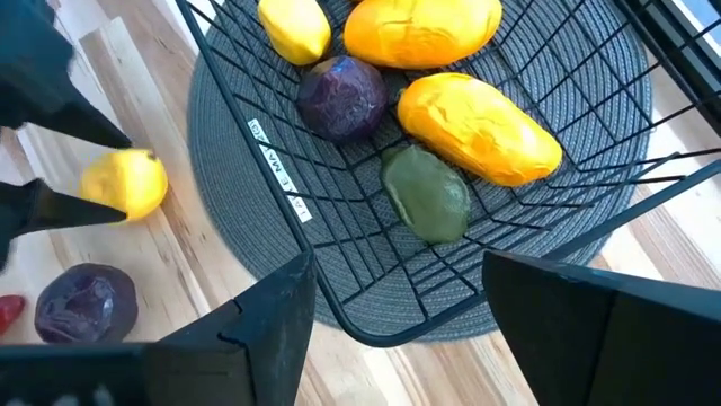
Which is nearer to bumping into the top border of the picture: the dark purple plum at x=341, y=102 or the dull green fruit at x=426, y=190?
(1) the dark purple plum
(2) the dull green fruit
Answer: (1)
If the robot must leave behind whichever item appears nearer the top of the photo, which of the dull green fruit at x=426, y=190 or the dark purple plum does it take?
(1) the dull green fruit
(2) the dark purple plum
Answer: (1)
